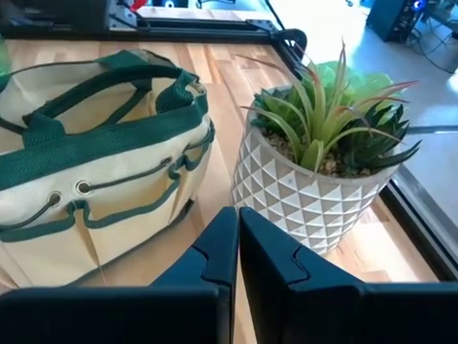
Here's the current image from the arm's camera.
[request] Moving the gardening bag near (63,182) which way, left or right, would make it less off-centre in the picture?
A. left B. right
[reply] B
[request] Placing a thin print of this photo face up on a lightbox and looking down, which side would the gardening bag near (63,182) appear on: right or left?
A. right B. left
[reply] B
